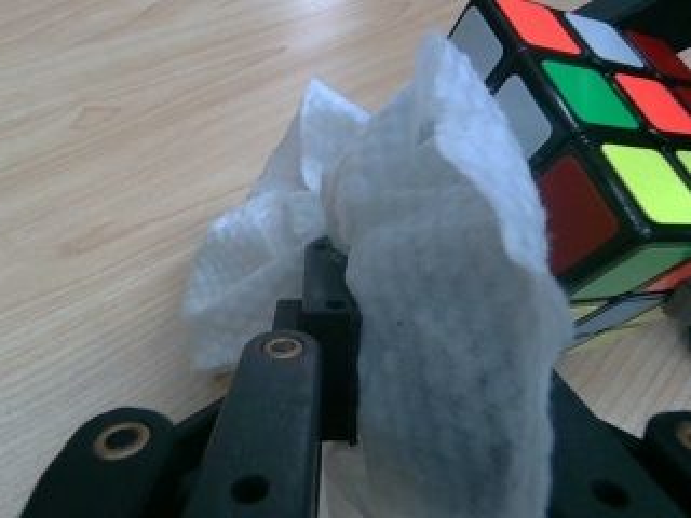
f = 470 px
Seen from the camera, the surface at (150, 428) lies at a depth of 0.061 m.
For the surface at (214, 169) versus the surface at (124, 296), the deeper object is the surface at (214, 169).
The camera is separated from the surface at (152, 173) by 0.180 m.
The scene depth at the surface at (152, 35) is 0.227 m.
A straight line from the surface at (150, 428) to the surface at (124, 296) would be 0.101 m long.
The surface at (262, 493) sits 0.053 m from the camera.
The real-world distance between the surface at (214, 169) and the surface at (152, 35) is approximately 0.095 m.
